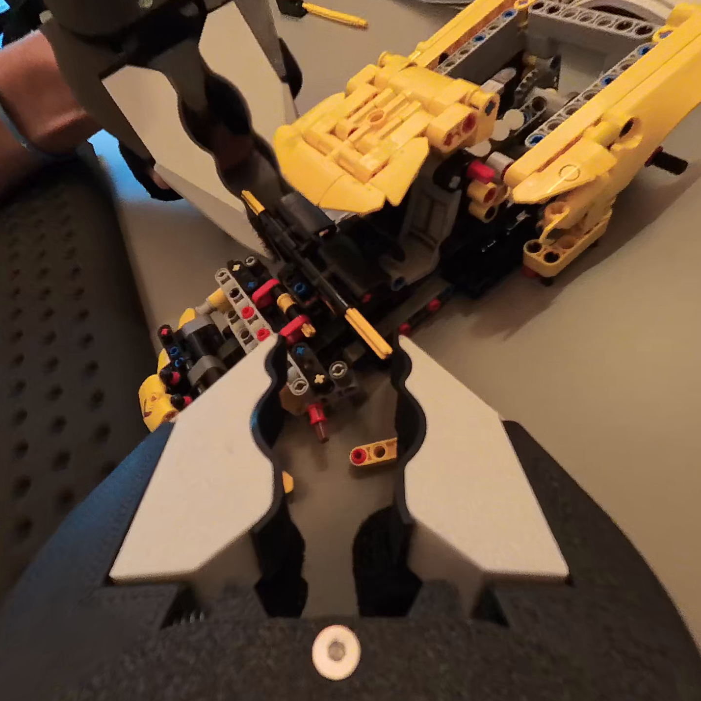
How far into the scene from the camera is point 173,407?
0.533 ft

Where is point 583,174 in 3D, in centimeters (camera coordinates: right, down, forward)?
(7.2, -5.4, 12.9)

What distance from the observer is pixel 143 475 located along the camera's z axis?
0.077 metres

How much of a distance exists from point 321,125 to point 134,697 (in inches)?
6.39

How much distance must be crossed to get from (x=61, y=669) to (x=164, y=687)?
0.054 feet

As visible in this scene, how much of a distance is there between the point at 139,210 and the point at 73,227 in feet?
0.148

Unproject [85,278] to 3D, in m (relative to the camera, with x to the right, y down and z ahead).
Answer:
(-0.165, -0.043, 0.246)

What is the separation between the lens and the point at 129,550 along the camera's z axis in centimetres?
6.3

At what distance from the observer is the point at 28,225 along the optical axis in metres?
0.302

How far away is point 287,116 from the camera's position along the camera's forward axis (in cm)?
18.4

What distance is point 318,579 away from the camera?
0.460 ft

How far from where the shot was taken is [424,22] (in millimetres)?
285

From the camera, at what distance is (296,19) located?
1.156 feet

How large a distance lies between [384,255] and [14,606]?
144 mm

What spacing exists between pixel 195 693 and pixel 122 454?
155 millimetres

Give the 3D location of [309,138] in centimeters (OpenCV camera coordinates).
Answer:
(-1.5, -7.7, 15.1)

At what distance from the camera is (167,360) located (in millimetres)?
188
